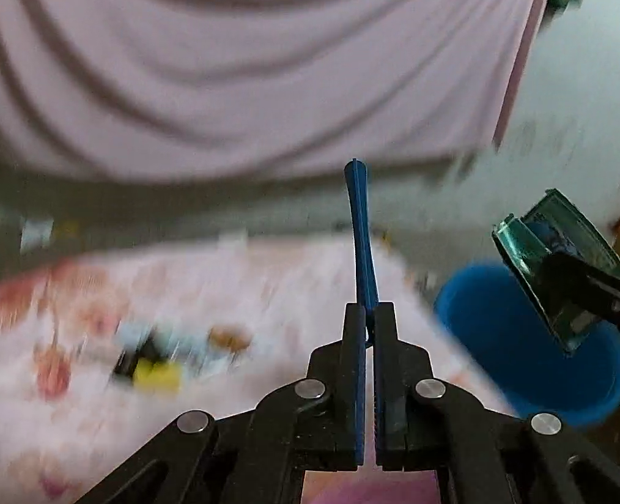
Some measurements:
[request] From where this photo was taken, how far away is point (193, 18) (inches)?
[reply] 30.5 inches.
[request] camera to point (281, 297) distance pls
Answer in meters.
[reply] 0.306 meters.
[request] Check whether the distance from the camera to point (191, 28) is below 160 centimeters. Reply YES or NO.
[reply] YES.
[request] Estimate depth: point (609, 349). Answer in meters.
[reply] 0.351 meters.
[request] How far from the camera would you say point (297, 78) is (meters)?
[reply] 0.941 meters.
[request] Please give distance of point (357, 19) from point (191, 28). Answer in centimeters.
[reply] 45.3 centimeters.
